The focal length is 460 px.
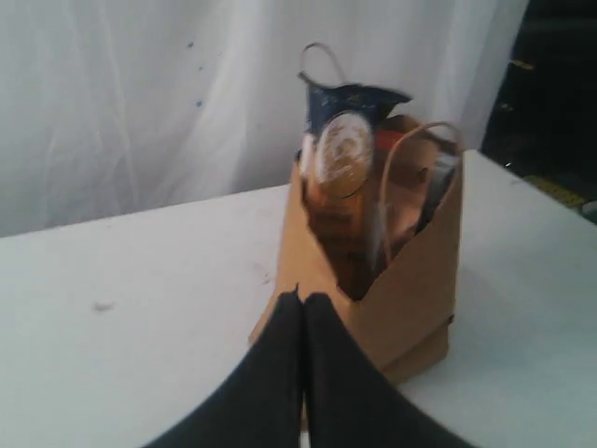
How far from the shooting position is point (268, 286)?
0.68 meters

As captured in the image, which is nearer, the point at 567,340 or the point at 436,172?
the point at 436,172

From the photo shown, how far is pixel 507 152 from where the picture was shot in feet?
8.43

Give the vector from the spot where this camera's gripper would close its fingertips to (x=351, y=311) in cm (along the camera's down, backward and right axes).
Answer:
(5.2, -23.5, 4.0)

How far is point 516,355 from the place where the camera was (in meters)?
0.60

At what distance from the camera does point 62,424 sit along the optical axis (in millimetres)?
484

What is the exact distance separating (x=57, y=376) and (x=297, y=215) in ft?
1.17

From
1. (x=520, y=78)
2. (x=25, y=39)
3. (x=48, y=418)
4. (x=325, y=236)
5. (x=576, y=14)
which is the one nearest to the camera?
(x=325, y=236)

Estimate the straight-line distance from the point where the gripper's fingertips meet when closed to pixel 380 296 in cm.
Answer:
27.8

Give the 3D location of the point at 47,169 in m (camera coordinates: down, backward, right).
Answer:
(-0.060, -0.819, -0.441)

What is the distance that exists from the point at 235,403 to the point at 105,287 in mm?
646

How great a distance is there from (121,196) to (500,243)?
712 millimetres

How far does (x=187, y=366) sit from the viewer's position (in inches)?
21.84

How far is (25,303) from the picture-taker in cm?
61.9

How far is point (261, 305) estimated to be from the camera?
25.52 inches

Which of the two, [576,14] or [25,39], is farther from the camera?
[576,14]

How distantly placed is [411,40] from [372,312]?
755mm

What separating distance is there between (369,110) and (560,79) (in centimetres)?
215.6

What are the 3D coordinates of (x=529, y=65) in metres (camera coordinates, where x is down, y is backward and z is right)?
(-0.654, -2.208, 1.106)

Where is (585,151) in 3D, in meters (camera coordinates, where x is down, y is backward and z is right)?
(-0.238, -2.144, 1.332)

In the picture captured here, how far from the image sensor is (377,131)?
0.41 m

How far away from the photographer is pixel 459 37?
1035mm

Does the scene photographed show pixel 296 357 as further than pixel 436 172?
No

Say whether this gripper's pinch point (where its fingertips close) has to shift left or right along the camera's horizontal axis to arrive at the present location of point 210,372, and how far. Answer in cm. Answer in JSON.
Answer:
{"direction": "left", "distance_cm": 10.5}

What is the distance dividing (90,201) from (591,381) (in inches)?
33.46

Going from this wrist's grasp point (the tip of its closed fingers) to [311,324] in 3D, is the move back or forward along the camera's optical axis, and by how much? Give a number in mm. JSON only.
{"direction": "back", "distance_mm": 22}

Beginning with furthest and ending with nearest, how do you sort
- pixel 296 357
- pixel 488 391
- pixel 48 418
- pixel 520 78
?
pixel 520 78 > pixel 488 391 > pixel 48 418 > pixel 296 357
